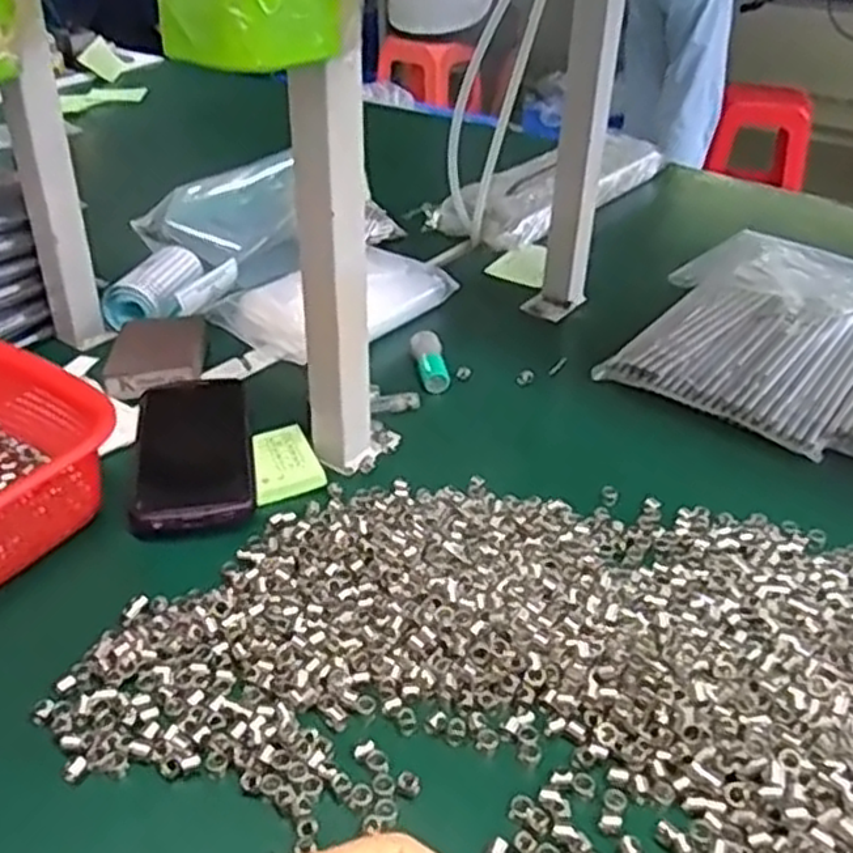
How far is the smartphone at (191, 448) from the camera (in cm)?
61.4
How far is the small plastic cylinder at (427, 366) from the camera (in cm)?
72.2
